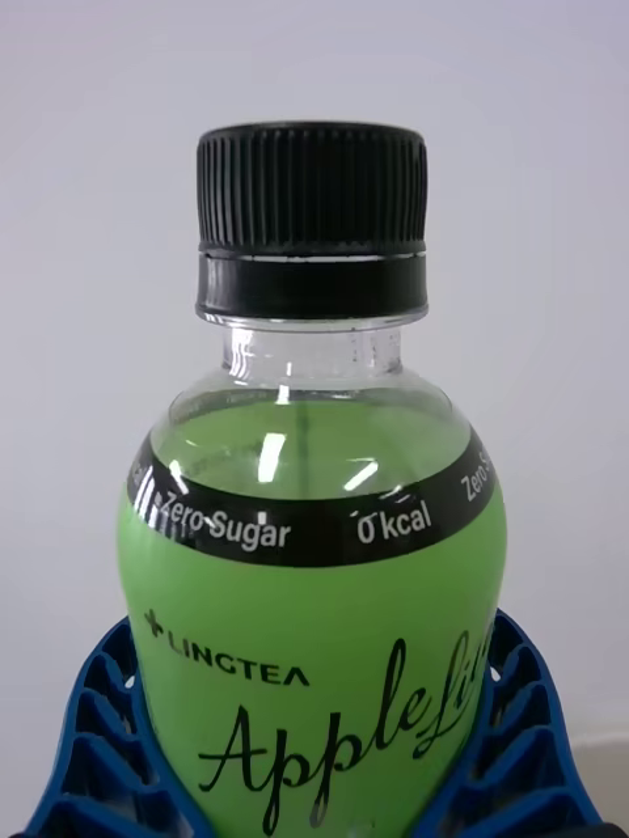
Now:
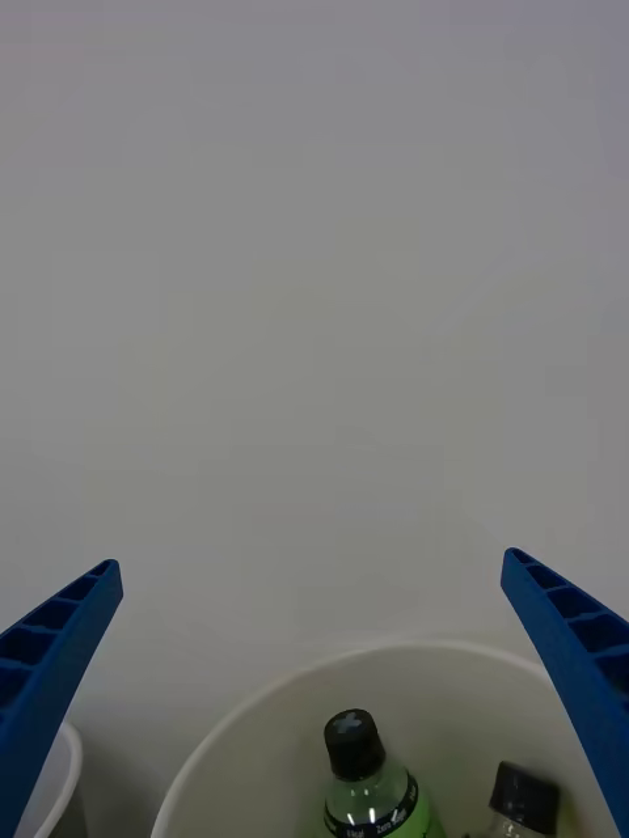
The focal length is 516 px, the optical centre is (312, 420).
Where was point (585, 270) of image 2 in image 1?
out of view
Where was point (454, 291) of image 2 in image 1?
out of view
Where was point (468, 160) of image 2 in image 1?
out of view
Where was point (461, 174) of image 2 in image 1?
out of view
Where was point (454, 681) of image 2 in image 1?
out of view
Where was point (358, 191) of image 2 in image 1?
out of view
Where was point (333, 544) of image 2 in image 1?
out of view
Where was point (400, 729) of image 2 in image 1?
out of view
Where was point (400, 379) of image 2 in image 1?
out of view
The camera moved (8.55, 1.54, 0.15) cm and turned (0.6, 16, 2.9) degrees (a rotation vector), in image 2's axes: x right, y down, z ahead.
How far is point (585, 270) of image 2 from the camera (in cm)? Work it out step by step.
Match in image 1: out of view, so can't triangulate
Depth by eye ≈ 27.3 cm
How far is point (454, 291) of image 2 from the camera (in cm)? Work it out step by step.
Match in image 1: out of view, so can't triangulate
Depth by eye ≈ 28.3 cm
